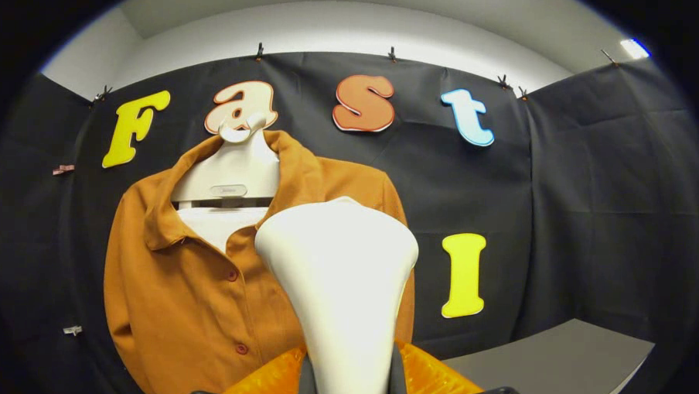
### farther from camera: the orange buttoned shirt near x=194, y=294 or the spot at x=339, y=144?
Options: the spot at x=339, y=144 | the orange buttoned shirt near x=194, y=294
the spot at x=339, y=144

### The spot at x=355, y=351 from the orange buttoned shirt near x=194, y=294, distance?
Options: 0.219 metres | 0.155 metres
0.219 metres

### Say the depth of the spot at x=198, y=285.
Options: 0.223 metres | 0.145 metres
0.223 metres

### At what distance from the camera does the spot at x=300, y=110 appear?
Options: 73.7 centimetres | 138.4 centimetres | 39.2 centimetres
73.7 centimetres

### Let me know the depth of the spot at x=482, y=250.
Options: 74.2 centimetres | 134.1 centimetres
74.2 centimetres

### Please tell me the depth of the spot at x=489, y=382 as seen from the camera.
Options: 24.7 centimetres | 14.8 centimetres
24.7 centimetres

